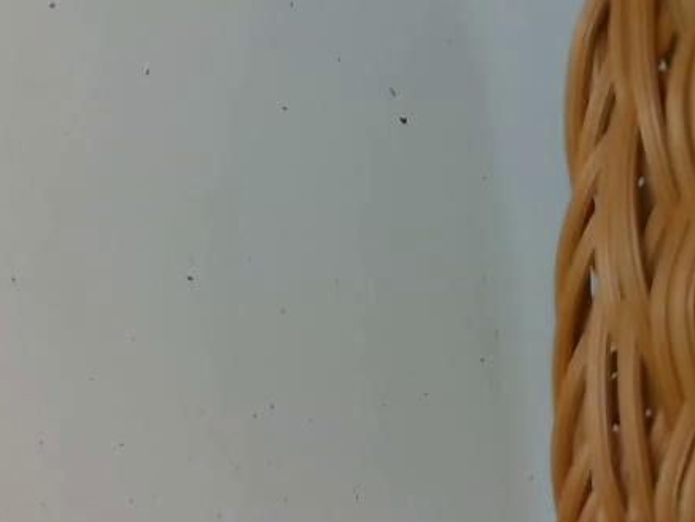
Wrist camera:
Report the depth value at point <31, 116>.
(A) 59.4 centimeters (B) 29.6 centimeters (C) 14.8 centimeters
(B)
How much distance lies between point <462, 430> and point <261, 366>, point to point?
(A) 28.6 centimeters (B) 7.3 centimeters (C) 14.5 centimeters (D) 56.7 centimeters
(B)
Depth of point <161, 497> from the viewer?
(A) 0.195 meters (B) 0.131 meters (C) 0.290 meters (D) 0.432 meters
(C)
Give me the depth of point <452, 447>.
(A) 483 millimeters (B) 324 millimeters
(B)
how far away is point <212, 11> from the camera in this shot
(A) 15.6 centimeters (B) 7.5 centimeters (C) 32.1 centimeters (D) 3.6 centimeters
(C)
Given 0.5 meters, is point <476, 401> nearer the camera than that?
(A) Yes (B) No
(A)
